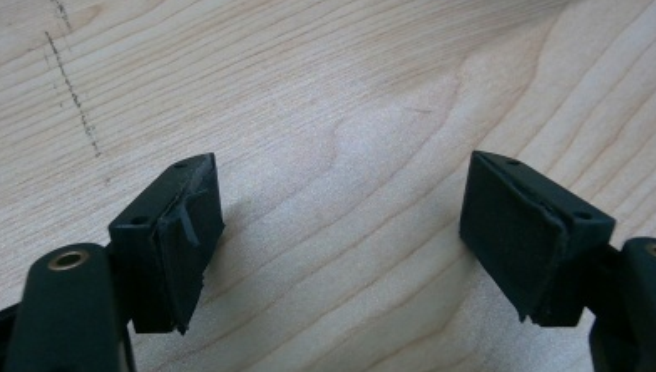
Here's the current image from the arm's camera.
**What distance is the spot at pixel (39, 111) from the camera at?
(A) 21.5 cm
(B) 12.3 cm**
(B)

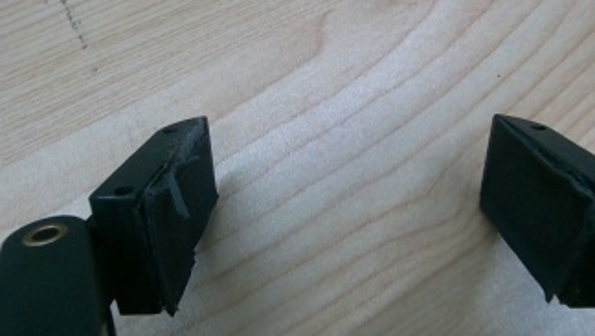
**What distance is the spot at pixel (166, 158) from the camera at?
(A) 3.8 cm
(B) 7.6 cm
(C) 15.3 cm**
(B)

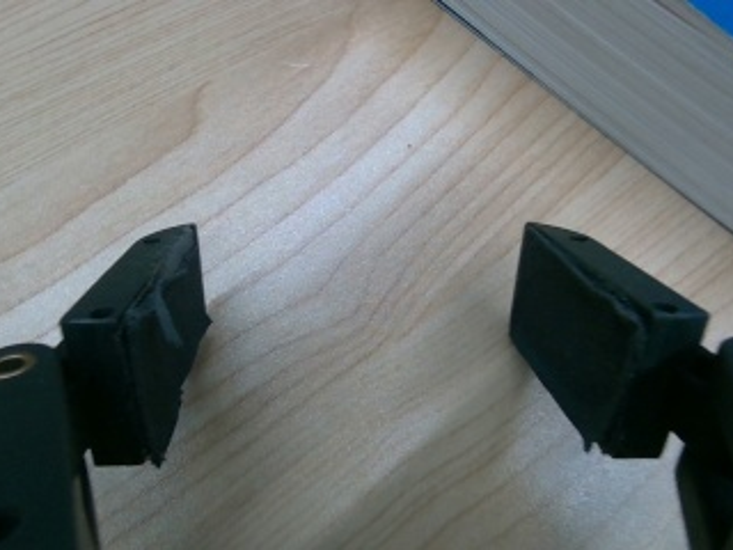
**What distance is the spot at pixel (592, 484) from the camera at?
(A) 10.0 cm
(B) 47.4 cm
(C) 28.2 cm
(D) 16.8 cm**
(A)

